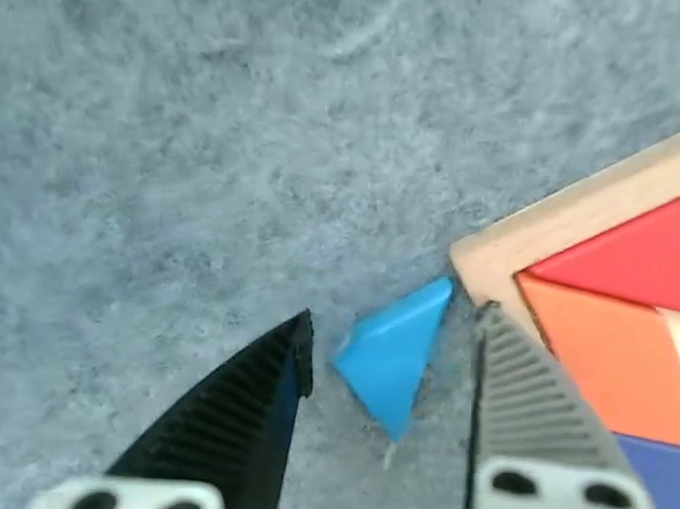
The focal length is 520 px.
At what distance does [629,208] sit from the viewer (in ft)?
0.343

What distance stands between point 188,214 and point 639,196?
9.3cm

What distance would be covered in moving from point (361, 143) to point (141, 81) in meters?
0.045

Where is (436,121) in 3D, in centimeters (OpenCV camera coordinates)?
(2.0, -2.7, 10.6)

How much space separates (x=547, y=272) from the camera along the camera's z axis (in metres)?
0.111

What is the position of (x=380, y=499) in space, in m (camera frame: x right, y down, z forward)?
(0.012, 0.073, 0.156)

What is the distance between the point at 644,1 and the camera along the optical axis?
96mm

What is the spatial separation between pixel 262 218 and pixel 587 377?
85 mm

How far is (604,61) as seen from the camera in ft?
0.331

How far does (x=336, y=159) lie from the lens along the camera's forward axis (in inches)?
4.29

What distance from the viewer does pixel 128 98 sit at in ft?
0.337

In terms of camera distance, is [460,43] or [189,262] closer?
[460,43]

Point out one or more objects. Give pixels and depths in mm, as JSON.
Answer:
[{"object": "blue triangle", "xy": [391, 352], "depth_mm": 123}, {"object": "grey carpet", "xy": [202, 114], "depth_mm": 104}, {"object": "square wooden tray", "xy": [550, 224], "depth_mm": 110}]

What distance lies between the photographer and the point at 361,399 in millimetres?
130

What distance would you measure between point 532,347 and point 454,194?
36 millimetres

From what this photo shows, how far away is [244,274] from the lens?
121 mm

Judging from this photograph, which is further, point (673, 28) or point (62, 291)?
point (62, 291)
